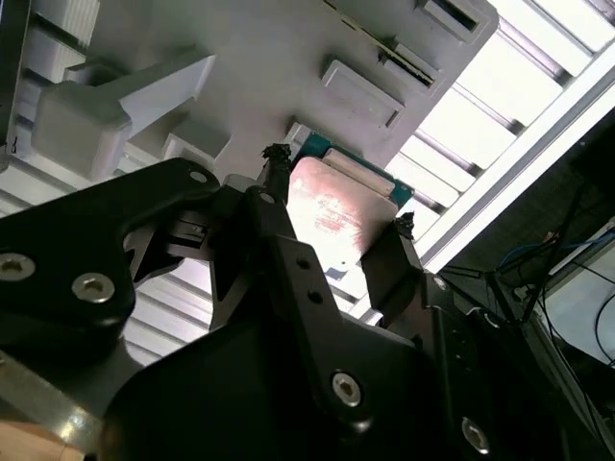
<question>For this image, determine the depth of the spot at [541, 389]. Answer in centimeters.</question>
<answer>Maybe 8.9 cm.</answer>
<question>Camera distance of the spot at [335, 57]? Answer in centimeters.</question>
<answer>It's about 24.6 cm away.</answer>
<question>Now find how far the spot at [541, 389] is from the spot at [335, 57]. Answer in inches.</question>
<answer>Estimated: 8.6 in.</answer>
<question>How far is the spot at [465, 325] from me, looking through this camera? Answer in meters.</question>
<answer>Roughly 0.099 m.</answer>
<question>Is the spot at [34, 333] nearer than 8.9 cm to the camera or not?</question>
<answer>Yes</answer>
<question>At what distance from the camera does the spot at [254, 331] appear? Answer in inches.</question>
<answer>Around 2.9 in.</answer>
